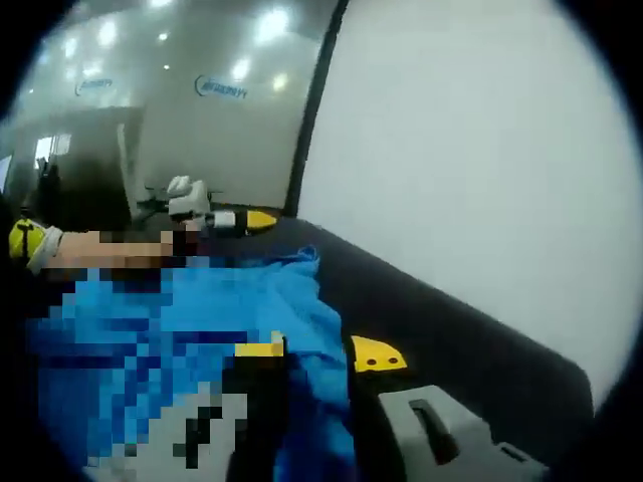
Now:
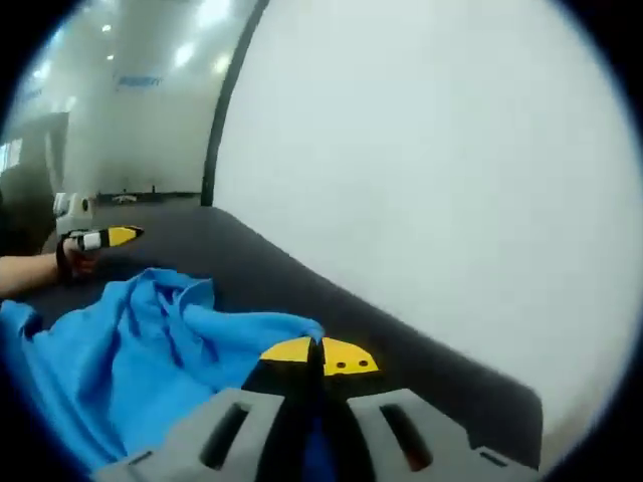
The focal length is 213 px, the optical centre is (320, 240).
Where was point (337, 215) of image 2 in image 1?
[442, 229]
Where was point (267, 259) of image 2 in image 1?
[377, 266]
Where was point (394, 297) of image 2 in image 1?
[487, 297]
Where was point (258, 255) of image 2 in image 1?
[367, 262]
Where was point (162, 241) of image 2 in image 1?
[270, 243]
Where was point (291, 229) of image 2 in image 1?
[396, 241]
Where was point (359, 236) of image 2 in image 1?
[461, 247]
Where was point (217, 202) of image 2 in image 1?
[304, 213]
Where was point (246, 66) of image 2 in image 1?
[330, 86]
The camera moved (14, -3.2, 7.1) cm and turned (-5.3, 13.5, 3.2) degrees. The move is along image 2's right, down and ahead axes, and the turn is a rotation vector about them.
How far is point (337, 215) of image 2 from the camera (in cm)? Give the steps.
Same point in image 1: (442, 229)
Lens distortion: too large to triangulate
Depth ≈ 42.1 cm
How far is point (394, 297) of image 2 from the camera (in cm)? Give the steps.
Same point in image 1: (487, 297)
Lens distortion: too large to triangulate
Depth ≈ 35.3 cm
